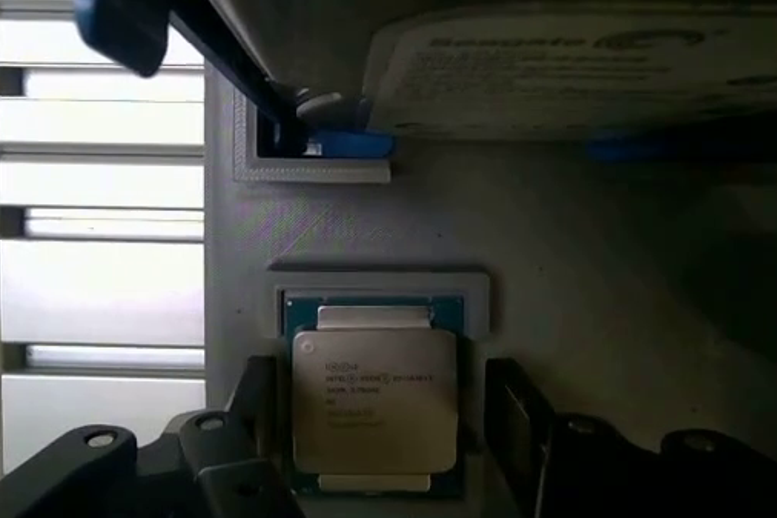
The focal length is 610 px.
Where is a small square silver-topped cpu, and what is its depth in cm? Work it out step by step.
Position in the image: (375, 398)
Edges: (292, 392), (456, 392)
Size in pixels = 456 - 292 = 164 px
True size: about 4.1 cm
Depth = focal length * true size / size in pixels = 610 * 4.1 / 164 = 15.2 cm
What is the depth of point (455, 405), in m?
0.150
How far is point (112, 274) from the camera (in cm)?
17.1
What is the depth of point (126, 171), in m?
0.169
